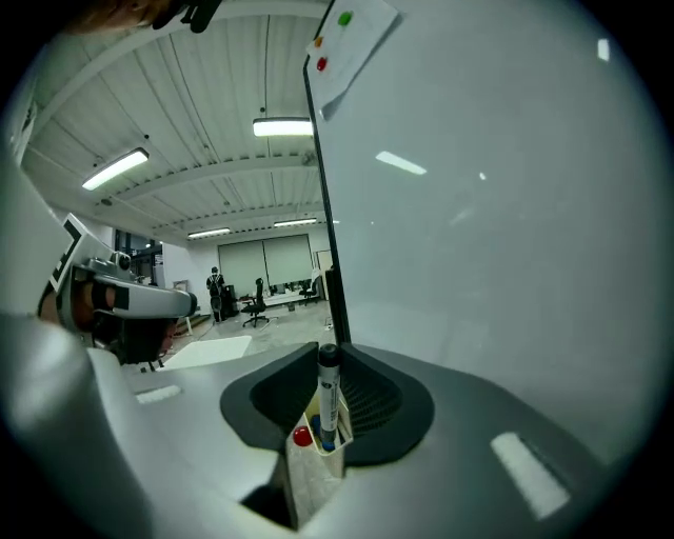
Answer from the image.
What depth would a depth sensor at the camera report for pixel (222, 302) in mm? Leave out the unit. 4066
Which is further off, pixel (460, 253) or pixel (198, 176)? pixel (198, 176)
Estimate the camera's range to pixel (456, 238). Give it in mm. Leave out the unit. 85
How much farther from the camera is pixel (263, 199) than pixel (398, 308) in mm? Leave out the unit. 3037
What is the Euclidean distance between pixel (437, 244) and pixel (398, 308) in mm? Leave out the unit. 73
